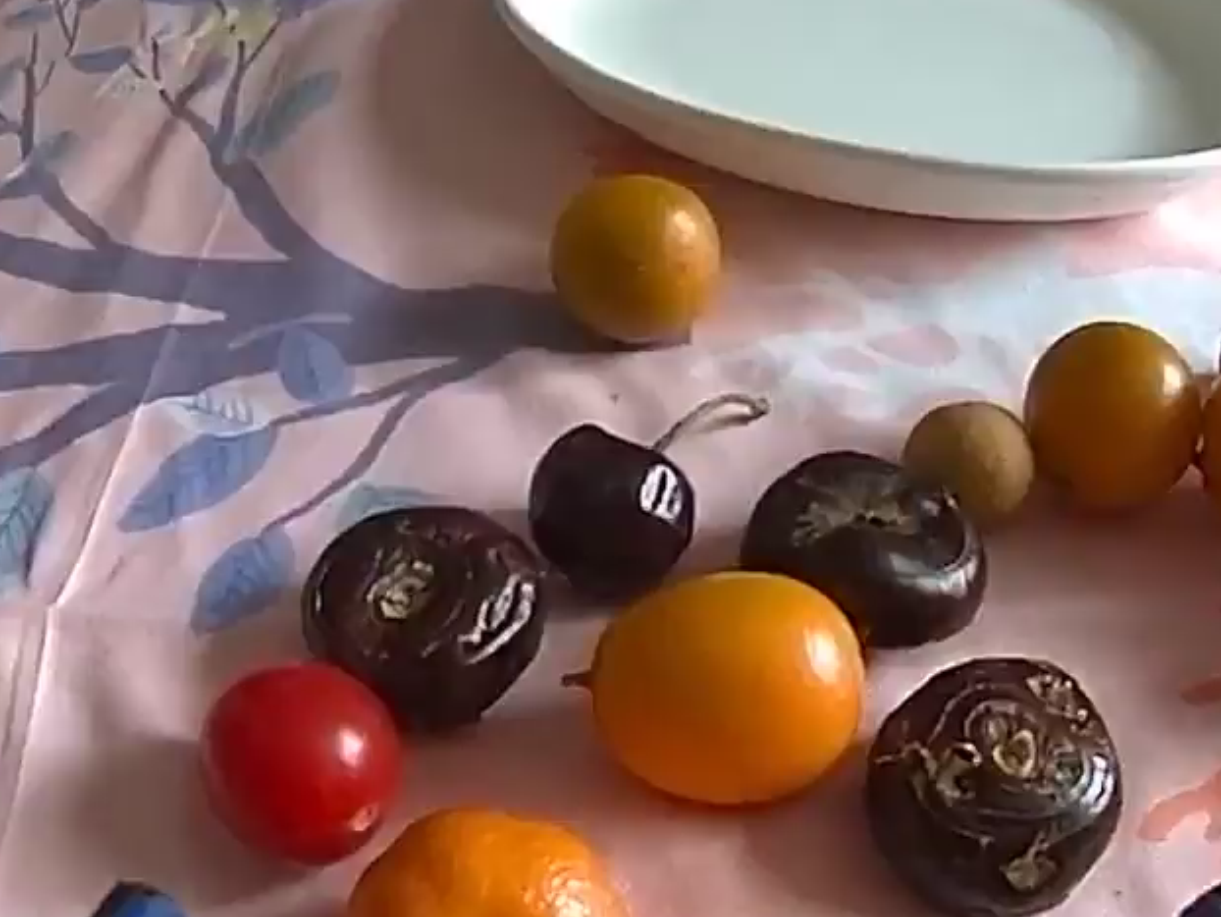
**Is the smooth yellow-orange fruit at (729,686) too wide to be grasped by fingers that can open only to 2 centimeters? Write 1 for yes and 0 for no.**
1

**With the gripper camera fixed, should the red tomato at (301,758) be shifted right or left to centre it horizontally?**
right

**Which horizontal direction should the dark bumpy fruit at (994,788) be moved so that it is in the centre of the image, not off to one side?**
left

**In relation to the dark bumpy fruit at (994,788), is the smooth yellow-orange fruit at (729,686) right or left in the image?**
left

